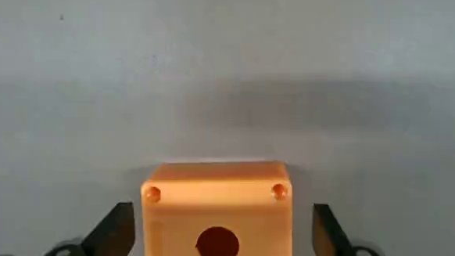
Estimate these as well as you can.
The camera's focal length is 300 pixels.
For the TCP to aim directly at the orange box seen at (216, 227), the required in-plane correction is 0 centimeters to the left and 1 centimeter down.
